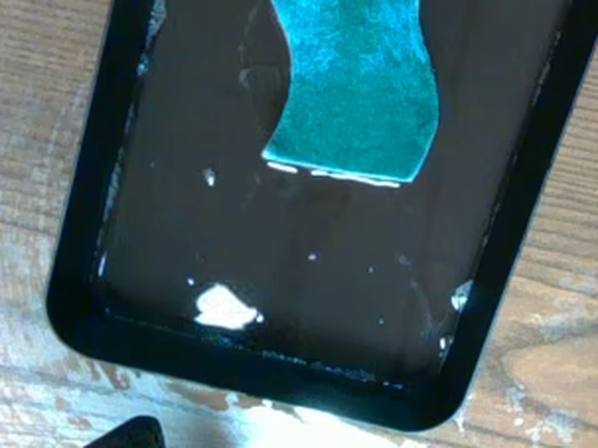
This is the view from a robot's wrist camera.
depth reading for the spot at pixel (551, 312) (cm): 32
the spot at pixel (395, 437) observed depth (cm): 34
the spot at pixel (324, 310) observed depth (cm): 32
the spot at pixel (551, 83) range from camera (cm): 28
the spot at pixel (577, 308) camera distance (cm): 31
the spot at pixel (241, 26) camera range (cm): 29
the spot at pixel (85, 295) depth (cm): 31
